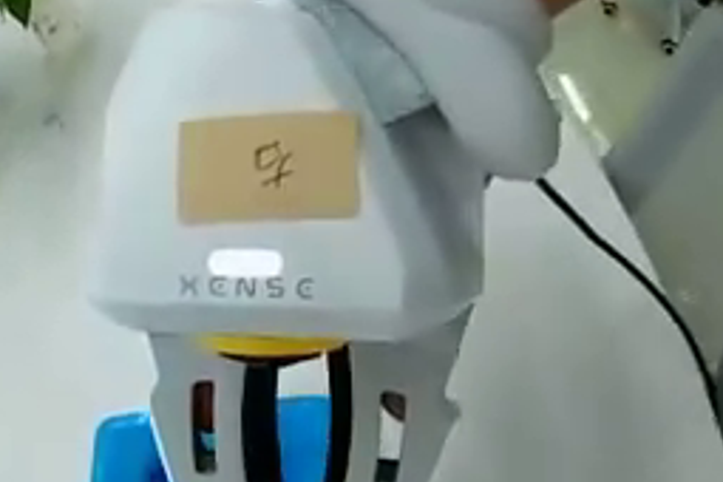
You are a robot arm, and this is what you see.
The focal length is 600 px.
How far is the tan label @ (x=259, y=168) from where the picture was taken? ~80 millimetres
